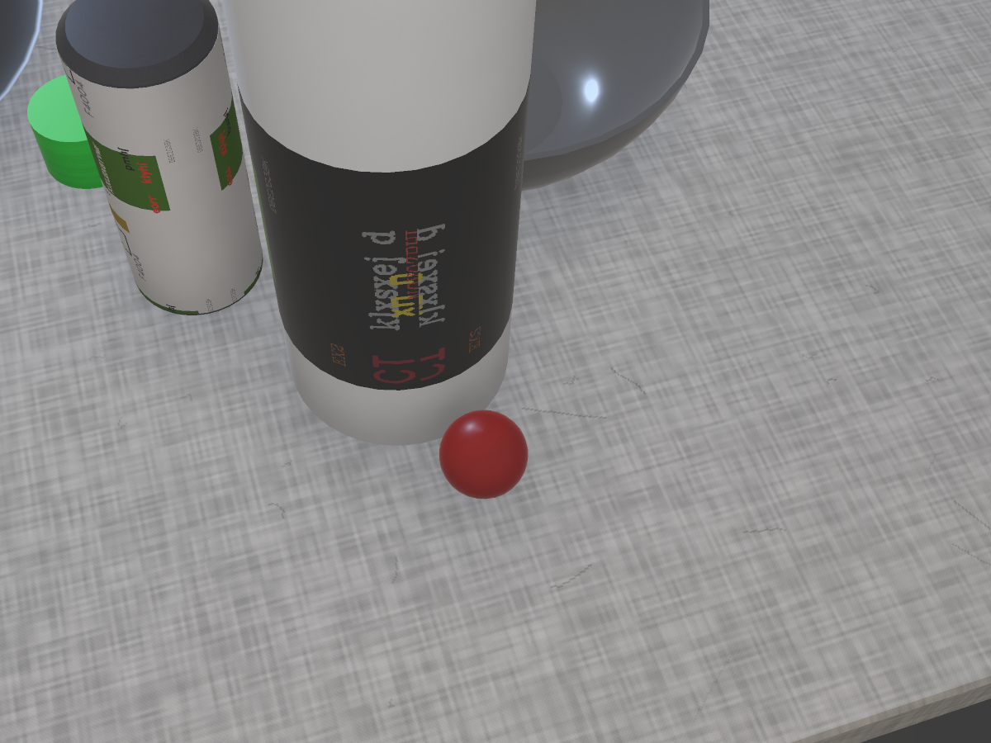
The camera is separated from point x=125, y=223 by 47 cm.
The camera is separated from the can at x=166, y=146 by 43 cm.
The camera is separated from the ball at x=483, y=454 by 45 cm.
